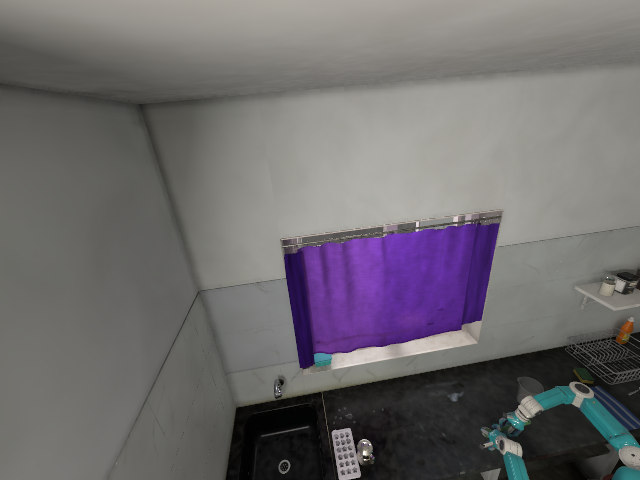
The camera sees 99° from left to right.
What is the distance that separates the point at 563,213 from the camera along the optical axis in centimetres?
158.3

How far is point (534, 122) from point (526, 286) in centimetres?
101.0

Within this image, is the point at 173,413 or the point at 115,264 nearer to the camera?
the point at 115,264

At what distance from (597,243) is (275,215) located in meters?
1.992

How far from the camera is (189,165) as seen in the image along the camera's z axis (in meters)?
1.211

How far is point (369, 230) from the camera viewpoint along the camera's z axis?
4.554 m

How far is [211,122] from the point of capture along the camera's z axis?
1.157 m

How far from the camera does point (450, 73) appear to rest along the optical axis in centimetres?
108.4

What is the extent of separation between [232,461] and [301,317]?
882 millimetres

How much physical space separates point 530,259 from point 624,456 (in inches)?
37.48

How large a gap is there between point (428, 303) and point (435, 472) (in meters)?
0.867

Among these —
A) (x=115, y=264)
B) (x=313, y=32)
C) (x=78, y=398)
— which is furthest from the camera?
(x=115, y=264)

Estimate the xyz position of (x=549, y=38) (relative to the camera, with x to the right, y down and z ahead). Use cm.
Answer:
(53.2, -46.7, 63.0)

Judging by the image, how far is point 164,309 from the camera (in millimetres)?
1077

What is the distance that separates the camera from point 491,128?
4.368ft

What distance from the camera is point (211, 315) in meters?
1.518

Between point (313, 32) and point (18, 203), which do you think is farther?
point (18, 203)

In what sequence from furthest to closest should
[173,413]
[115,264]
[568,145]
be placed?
1. [568,145]
2. [173,413]
3. [115,264]

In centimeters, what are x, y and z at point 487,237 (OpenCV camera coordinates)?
(96.5, -1.4, 156.4)

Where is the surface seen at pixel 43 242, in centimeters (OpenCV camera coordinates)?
(-61.1, 0.6, 59.9)

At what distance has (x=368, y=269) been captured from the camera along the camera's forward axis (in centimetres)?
158.9

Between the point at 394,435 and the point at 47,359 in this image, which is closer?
the point at 47,359

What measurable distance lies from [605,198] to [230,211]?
2.118 m
